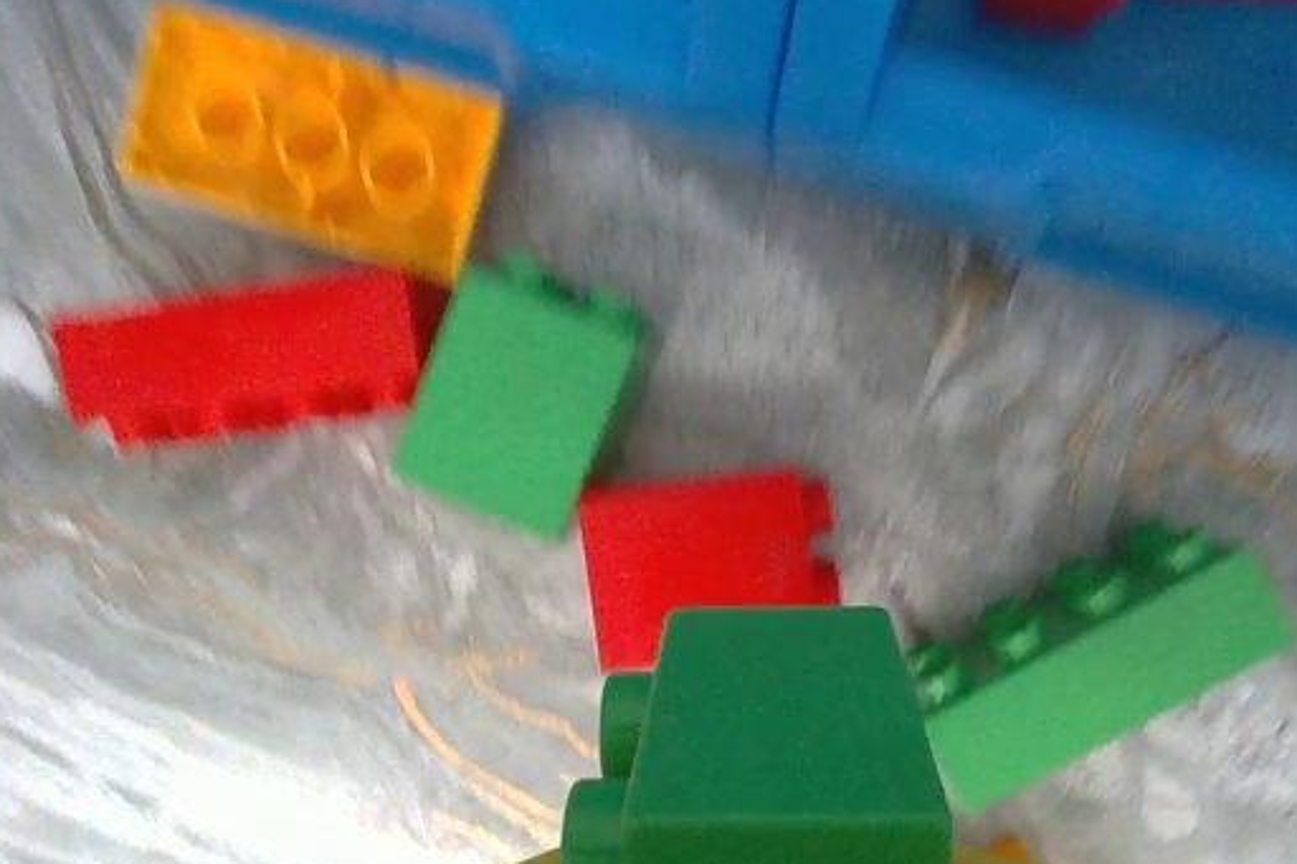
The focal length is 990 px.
The real width of the green lego brick @ (535, 368) is roughly 3 centimetres.
The green lego brick @ (535, 368) has a depth from the camera of 17 centimetres.
The depth of the red square lego brick @ (723, 540) is 17 centimetres.
